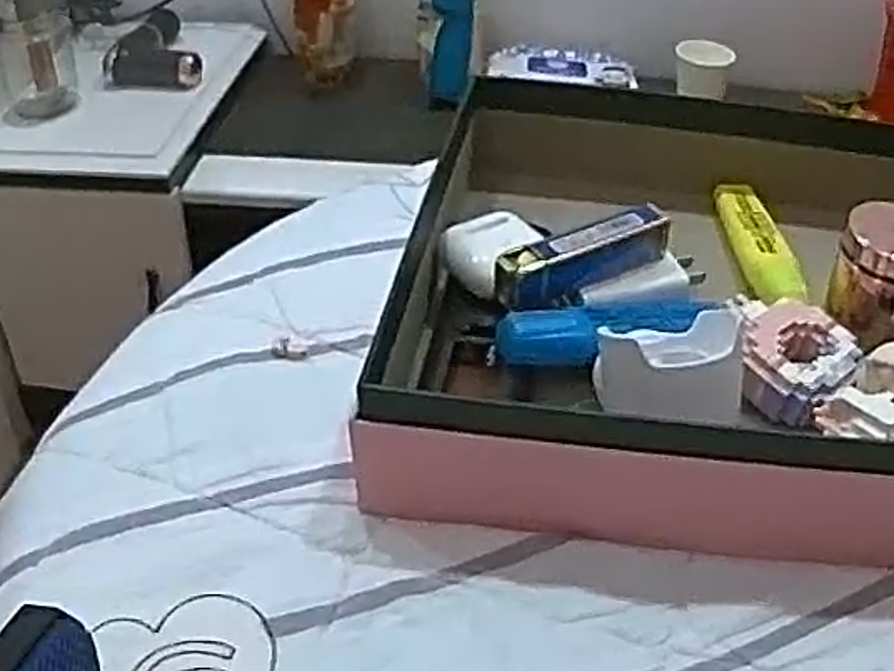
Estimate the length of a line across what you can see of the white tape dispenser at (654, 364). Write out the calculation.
True size ≈ 5.3 cm
Endpoints: (596, 364), (741, 364)
Size in the image = 741 − 596 = 145 px
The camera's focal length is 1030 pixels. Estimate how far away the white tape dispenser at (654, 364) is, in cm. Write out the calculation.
Depth = focal length × true size ÷ size in the image = 1030 × 5.3 ÷ 145 = 37.6 cm
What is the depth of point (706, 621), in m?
0.329
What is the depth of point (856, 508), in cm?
33.2
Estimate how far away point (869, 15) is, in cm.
128.2
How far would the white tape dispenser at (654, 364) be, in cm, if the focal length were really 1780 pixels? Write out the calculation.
Depth = focal length × true size ÷ size in the image = 1780 × 5.3 ÷ 145 = 65.1 cm
